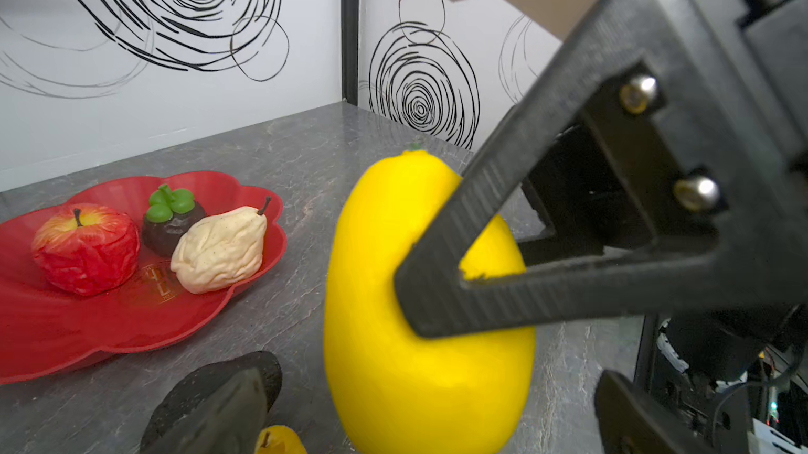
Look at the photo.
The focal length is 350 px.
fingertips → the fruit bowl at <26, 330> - 37.3 centimeters
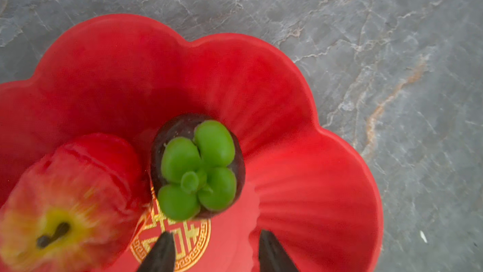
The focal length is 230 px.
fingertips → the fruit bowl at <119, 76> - 10.8 centimeters
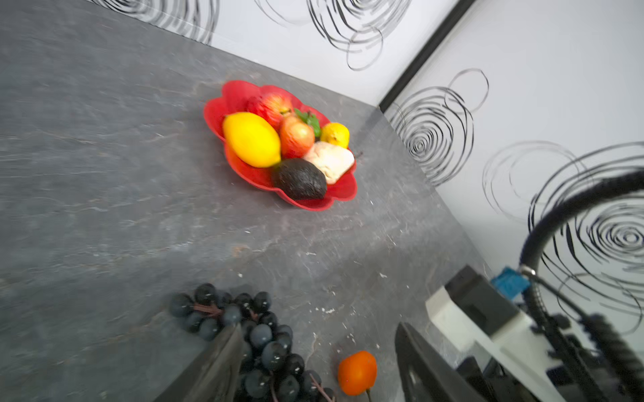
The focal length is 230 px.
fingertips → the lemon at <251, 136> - 26.7 centimeters
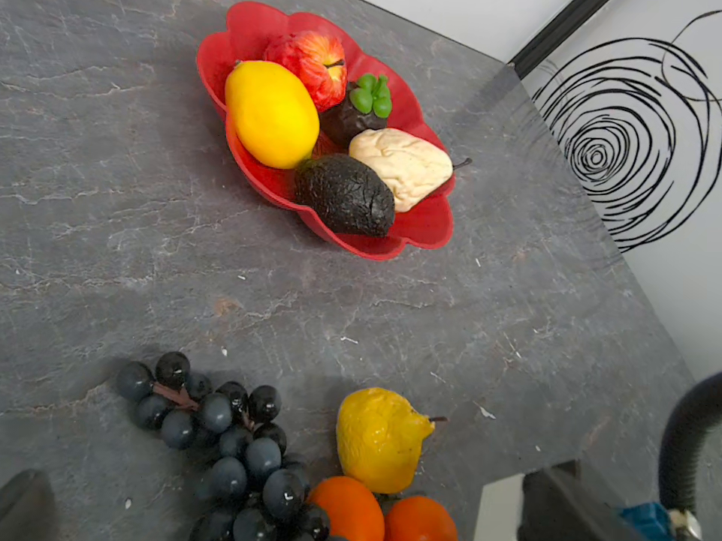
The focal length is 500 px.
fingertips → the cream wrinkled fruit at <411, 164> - 34.5 centimeters
